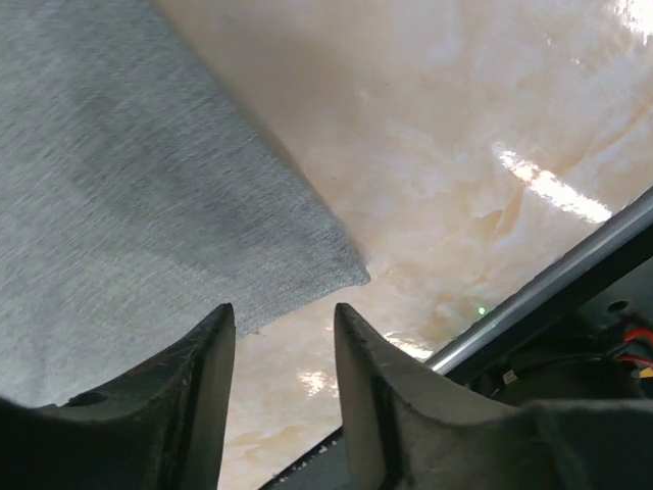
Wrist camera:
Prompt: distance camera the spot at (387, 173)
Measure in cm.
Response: 14 centimetres.

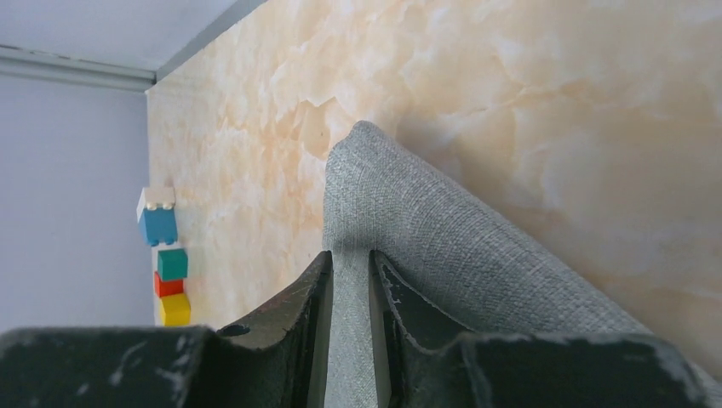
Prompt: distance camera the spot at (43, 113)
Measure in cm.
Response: 50 centimetres.

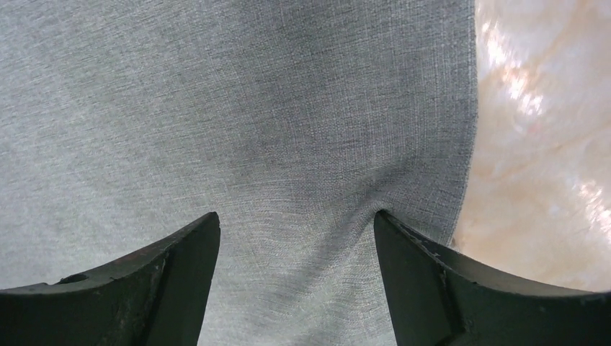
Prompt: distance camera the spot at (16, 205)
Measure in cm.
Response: 21 centimetres.

